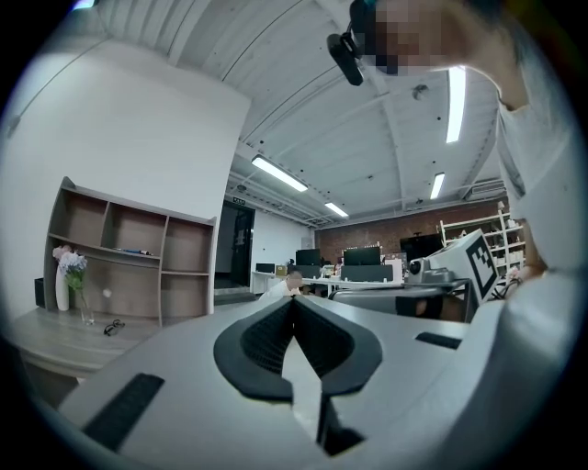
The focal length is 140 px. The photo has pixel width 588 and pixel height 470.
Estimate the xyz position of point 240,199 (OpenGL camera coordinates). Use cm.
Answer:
(-130.2, 83.4, -319.3)

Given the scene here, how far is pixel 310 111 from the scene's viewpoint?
4.712ft

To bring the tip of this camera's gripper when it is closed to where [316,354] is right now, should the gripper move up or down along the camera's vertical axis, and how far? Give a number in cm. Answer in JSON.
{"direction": "down", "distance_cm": 3.0}

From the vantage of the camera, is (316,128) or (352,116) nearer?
(352,116)

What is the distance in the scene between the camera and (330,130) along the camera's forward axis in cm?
172.0

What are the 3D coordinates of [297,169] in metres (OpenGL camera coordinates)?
(0.067, 1.307, -2.649)

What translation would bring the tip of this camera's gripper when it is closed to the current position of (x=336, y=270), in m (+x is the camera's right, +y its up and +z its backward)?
(0.747, -0.593, -2.234)

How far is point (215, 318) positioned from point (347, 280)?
7.614 feet

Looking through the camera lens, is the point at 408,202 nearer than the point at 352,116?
No

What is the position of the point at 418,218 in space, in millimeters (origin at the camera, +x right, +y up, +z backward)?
(3942, 503, -3509)

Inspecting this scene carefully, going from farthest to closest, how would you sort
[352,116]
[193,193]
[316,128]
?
[316,128]
[352,116]
[193,193]

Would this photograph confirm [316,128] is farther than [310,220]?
No

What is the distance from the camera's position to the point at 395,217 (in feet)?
13.023

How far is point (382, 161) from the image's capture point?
2.187 meters

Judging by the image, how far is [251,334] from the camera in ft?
0.206

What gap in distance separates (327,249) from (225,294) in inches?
143.29

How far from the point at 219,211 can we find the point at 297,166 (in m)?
2.119

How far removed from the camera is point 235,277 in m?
3.762

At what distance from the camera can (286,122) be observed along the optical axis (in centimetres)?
161.4

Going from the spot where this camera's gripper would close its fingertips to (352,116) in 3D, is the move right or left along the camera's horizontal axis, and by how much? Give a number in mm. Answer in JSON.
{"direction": "right", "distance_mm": 771}

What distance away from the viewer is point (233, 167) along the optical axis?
8.025ft

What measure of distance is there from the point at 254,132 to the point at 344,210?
11.619 ft

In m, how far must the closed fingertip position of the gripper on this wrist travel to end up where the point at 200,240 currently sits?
0.861

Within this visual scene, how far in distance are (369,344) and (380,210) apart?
5.076 m

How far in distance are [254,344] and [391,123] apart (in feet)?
7.502

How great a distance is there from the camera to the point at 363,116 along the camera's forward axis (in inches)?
55.44

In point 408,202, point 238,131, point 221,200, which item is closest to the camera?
point 221,200
